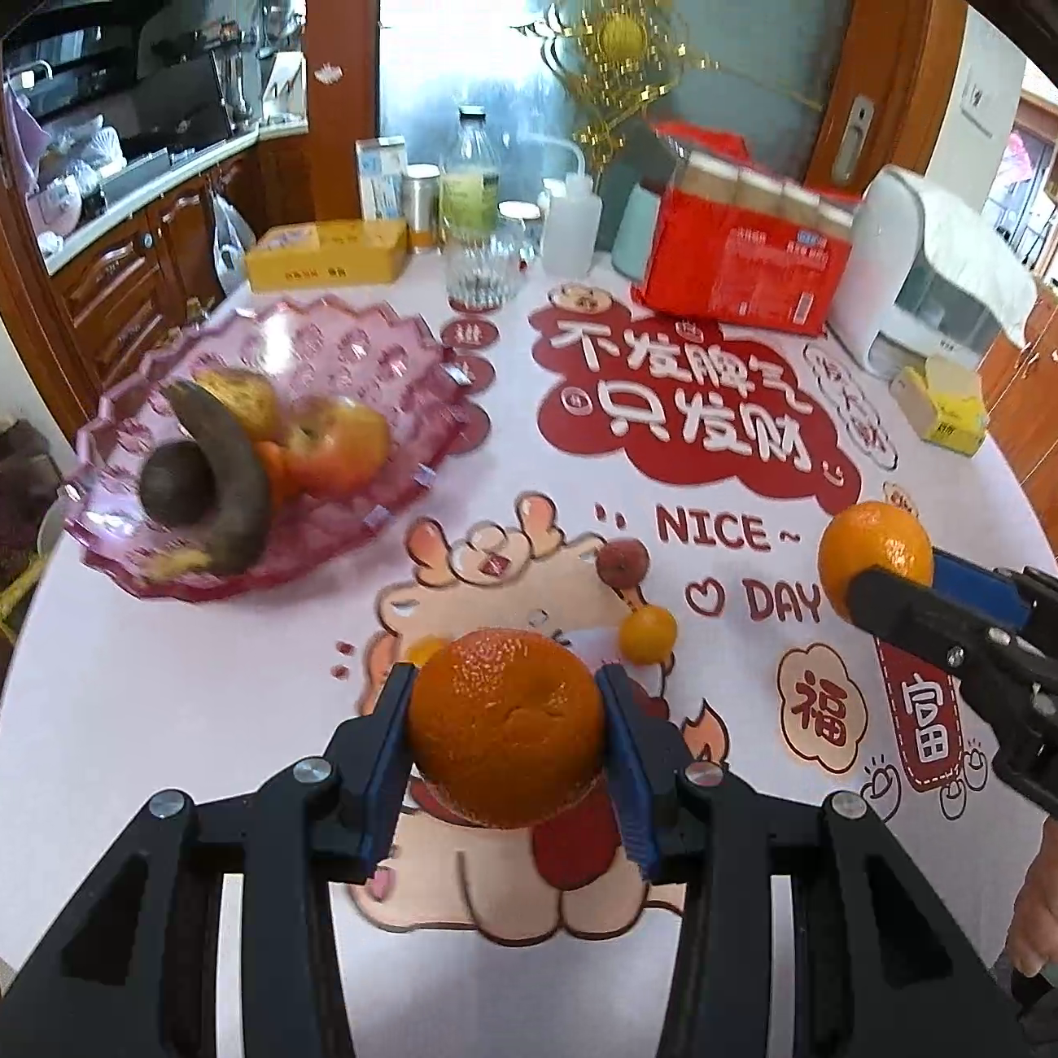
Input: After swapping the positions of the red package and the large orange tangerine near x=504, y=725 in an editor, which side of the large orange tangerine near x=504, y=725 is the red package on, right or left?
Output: left
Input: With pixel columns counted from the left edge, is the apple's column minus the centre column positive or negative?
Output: negative
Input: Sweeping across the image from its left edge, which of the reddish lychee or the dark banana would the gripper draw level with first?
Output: the dark banana
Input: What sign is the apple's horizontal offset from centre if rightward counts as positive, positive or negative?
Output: negative
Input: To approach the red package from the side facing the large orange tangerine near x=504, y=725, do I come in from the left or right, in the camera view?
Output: left
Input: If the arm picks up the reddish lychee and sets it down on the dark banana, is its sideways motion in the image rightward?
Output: no
